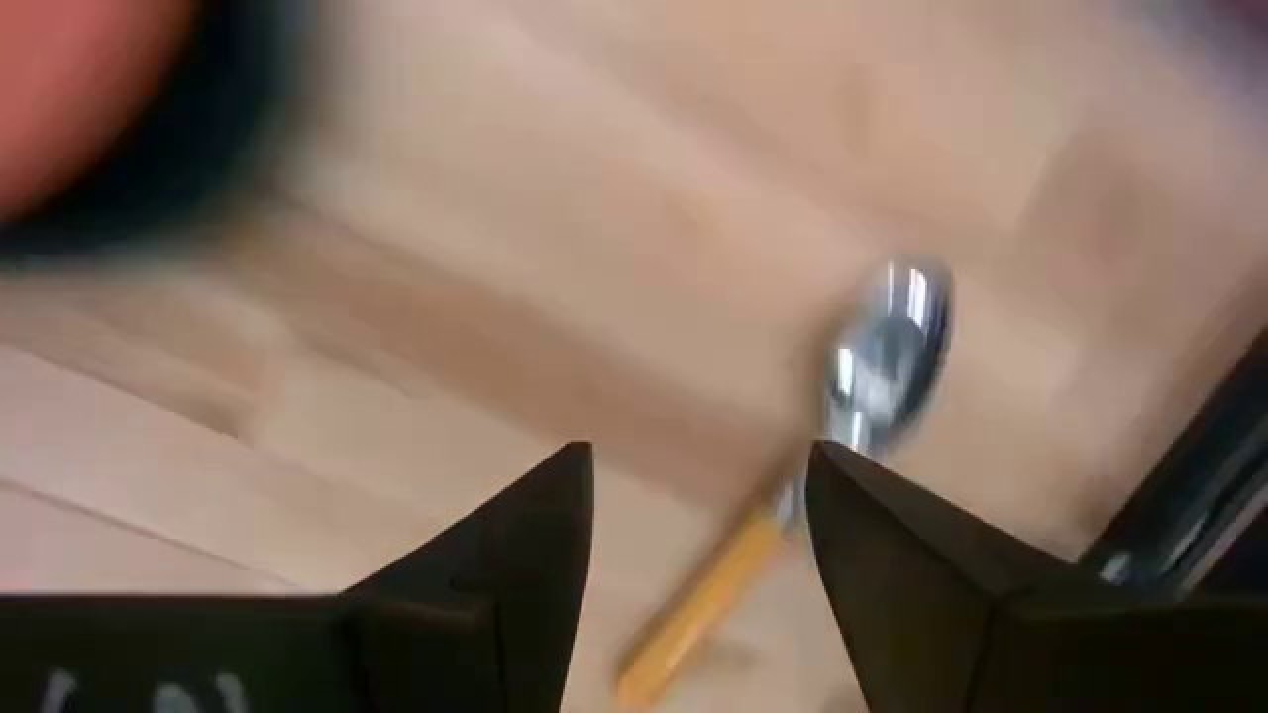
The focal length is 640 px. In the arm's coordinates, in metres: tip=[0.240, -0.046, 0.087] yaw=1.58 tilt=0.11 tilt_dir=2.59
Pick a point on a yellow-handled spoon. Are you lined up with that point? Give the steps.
Yellow-handled spoon: pixel (892, 345)
Where the gripper would land: (644, 326)
Error right in the image ≈ 0.090 m
Error up in the image ≈ -0.009 m
Image right, in the arm's axes = (cos(yaw), sin(yaw)) = (cos(1.58), sin(1.58)) = (-0.009, 1.000)
Image up, in the arm's axes = (-sin(yaw), cos(yaw)) = (-1.000, -0.009)
Move = error right × image right + error up × image up = 0.090 × (-0.009, 1.000) + (-0.009) × (-1.000, -0.009) = (0.008, 0.090) m
Target = tip + move = (0.240, -0.046) + (0.008, 0.090) = (0.248, 0.044) m
Distance to move = √(0.008² + 0.090²) = 0.090 m
Lined up (within 0.02 m)? 0.090 ≥ 0.02, so no
